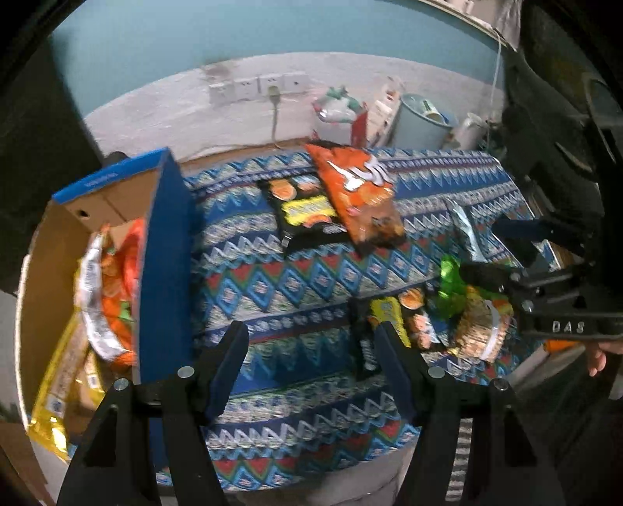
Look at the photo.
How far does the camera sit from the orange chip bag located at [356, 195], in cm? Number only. 26.8
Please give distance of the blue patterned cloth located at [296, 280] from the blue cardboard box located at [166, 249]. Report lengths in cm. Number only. 14.5
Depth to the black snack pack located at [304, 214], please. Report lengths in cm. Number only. 27.7
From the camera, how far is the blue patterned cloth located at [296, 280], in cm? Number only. 26.8
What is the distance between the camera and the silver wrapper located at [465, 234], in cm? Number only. 31.2
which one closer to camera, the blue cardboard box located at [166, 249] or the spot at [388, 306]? blue cardboard box located at [166, 249]
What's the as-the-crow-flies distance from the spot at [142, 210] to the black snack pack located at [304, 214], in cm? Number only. 23.9
